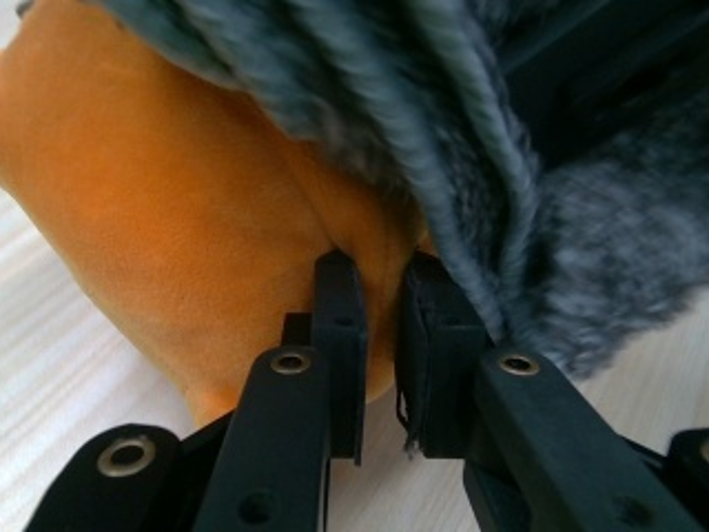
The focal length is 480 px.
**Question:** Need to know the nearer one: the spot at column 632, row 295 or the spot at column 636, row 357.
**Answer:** It looks like the spot at column 632, row 295 is nearer.

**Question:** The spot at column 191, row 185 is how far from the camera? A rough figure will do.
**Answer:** The camera is 94 mm from the spot at column 191, row 185.

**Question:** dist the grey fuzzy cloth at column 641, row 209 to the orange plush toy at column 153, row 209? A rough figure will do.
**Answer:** It's about 89 mm.

